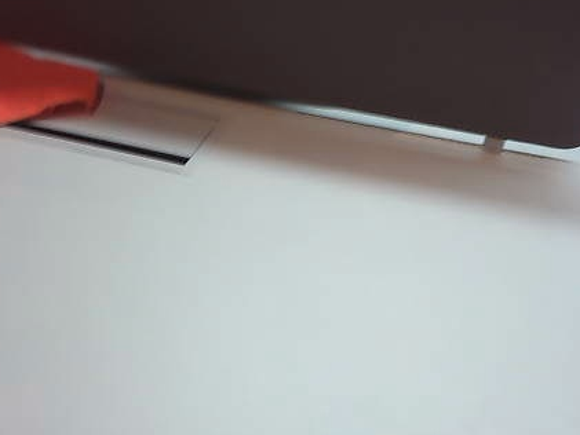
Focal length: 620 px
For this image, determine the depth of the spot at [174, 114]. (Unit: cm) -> It's roughly 76.5 cm from the lens.
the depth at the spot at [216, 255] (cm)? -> Maybe 58.5 cm.
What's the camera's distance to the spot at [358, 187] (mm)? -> Depth: 660 mm.
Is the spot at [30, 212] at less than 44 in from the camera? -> yes
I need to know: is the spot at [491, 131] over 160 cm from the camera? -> no
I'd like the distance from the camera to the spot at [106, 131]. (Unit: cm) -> Its depth is about 74.0 cm.
